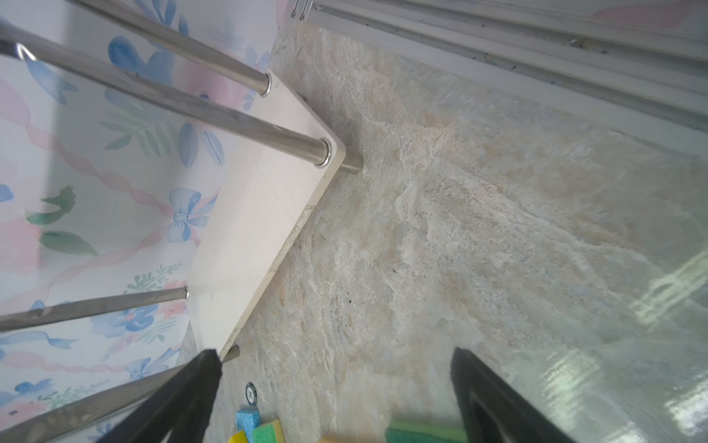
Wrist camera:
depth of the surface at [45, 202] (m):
0.420
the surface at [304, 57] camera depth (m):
0.401
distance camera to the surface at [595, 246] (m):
0.179
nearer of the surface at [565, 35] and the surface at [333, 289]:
surface at [565, 35]
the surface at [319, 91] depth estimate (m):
0.376
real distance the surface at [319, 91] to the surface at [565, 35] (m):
0.277
